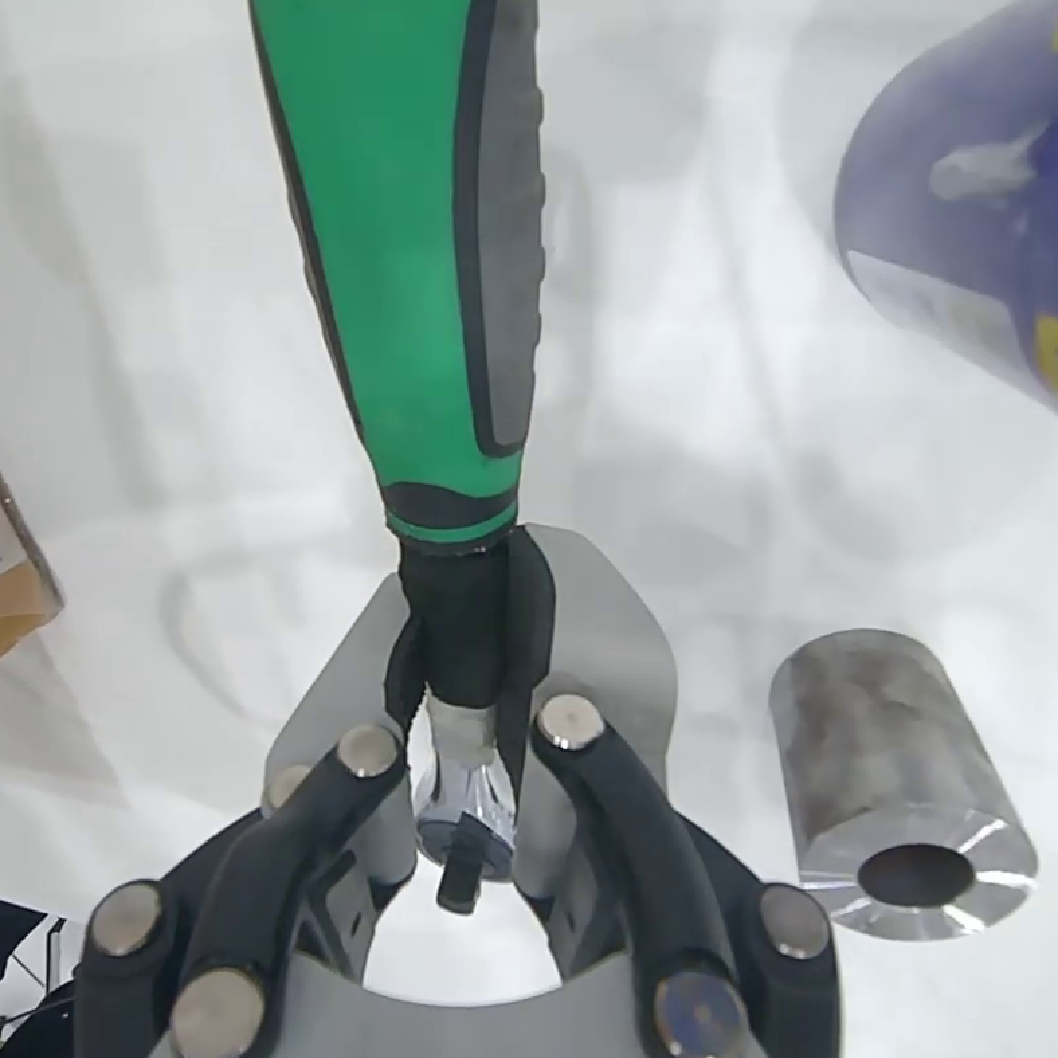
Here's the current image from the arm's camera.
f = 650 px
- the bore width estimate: 3.9cm
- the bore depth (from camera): 10.9cm
